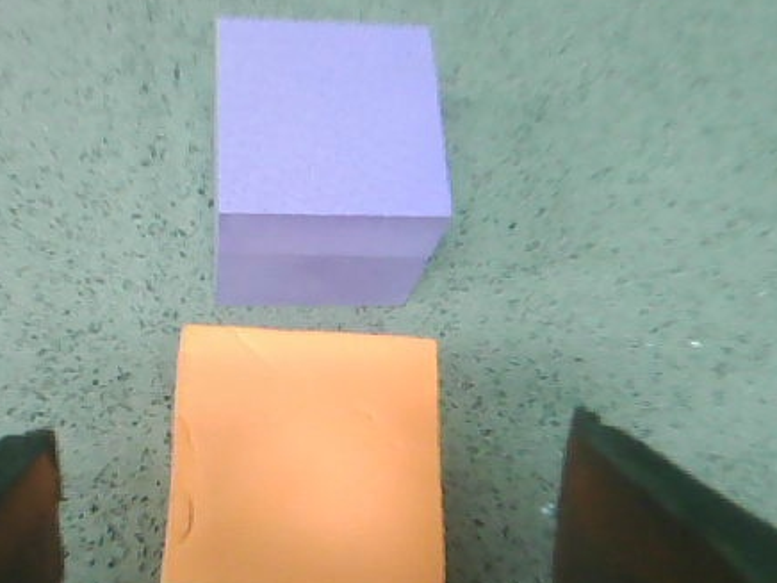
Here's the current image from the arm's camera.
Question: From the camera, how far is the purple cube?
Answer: About 225 mm

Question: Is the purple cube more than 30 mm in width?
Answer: Yep

